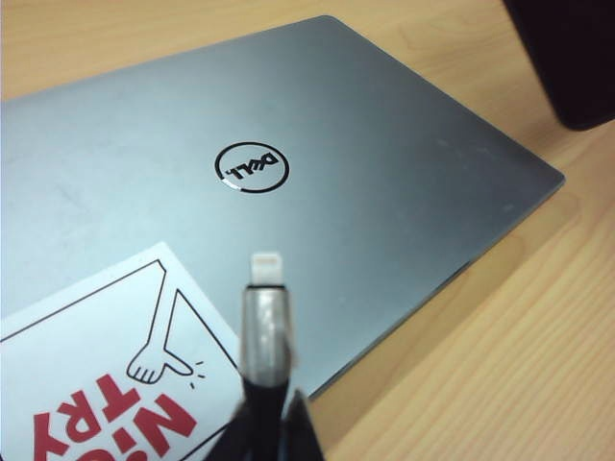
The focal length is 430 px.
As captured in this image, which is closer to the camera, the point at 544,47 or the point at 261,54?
the point at 544,47

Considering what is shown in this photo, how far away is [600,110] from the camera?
23.0 centimetres

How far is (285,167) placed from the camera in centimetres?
24.4

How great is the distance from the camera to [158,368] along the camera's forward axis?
0.541 feet

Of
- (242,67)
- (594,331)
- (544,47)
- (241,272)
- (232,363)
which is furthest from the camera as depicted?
(242,67)

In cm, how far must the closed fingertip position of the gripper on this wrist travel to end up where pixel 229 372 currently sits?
7.9

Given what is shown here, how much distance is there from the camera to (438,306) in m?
0.225

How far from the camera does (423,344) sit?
21.0 centimetres

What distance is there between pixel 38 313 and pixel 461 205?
0.691 ft

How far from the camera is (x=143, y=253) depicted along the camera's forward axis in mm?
195

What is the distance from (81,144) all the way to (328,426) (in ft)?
0.613

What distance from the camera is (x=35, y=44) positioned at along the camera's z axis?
31.5cm

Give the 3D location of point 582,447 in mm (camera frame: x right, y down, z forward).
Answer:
(117, 94, 190)

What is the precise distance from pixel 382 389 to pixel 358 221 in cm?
8.3

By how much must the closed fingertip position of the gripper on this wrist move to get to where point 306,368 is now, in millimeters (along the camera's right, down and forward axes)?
(5, 17, 80)

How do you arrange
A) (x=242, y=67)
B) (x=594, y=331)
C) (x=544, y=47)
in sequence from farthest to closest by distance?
(x=242, y=67), (x=544, y=47), (x=594, y=331)

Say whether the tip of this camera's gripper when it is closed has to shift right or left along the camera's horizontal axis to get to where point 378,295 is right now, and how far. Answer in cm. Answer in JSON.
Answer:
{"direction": "right", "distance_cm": 3.8}

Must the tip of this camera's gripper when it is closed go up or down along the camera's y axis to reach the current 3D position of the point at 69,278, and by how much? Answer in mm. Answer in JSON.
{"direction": "up", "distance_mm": 19}

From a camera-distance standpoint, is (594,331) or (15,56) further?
(15,56)

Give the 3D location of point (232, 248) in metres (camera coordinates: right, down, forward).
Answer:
(-0.039, 0.008, 0.204)

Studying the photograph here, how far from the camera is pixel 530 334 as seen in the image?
0.223m

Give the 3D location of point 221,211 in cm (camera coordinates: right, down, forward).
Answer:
(-4.7, -1.0, 21.7)

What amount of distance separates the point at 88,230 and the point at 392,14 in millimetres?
362

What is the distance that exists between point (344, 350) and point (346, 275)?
0.037m

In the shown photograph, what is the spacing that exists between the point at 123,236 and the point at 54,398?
72mm

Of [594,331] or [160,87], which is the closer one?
[594,331]

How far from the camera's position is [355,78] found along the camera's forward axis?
31.1 cm
